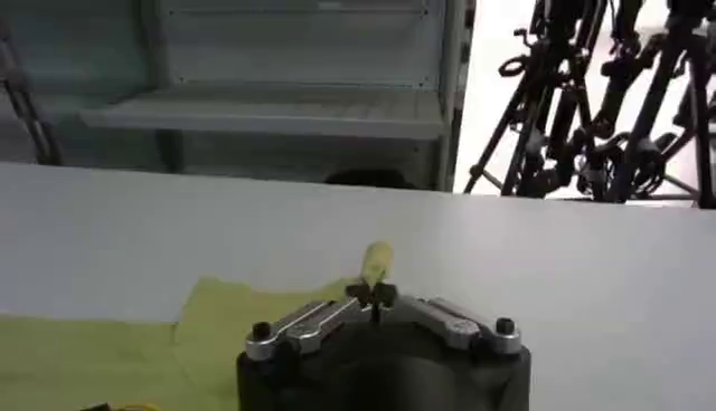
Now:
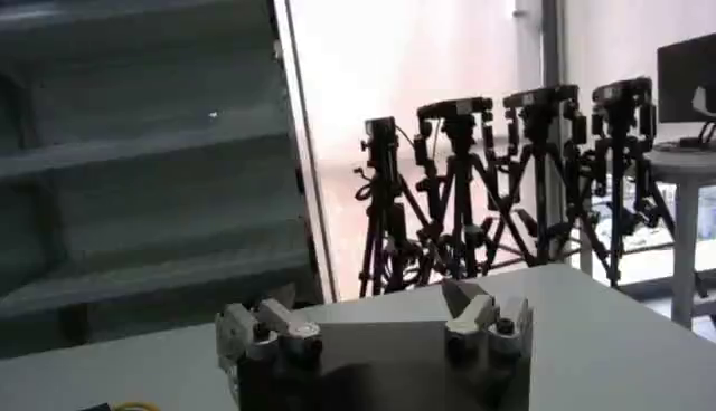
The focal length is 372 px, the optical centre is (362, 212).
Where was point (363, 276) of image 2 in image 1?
[474, 171]
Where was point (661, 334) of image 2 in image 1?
out of view
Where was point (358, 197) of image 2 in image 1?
[503, 71]
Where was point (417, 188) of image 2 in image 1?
[603, 70]
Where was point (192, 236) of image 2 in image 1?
[296, 82]
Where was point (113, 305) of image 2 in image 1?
[207, 142]
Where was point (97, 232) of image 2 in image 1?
[197, 58]
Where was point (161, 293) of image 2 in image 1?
[255, 139]
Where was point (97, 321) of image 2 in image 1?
[191, 154]
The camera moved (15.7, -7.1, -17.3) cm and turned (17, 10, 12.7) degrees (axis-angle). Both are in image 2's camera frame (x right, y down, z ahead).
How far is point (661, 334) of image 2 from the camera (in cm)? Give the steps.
In image 1: out of view, so can't triangulate
Depth by eye: about 38.3 cm
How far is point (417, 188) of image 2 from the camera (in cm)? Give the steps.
In image 1: (603, 70)
Lens distortion: small
Without the rotation = (603, 70) rotated by (-17, -10, -12.7) degrees = (486, 158)
Disparity in x = 486 - 417 = 69 px
Pixels from centre = 486 - 362 = 124 px
Depth = (focal length * move right - pixels from centre * move ahead) / disparity = (372 * 15.7 - 124 * (-17.3)) / 69 = (5840.4 - (-2145.2)) / 69 = 7985.6 / 69 = 115.7 cm
